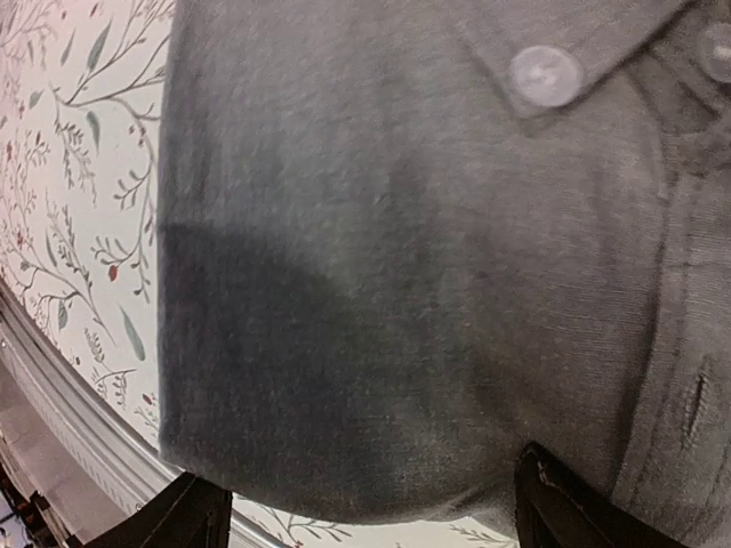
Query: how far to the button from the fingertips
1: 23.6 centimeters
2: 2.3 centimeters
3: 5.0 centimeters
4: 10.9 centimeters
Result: 4
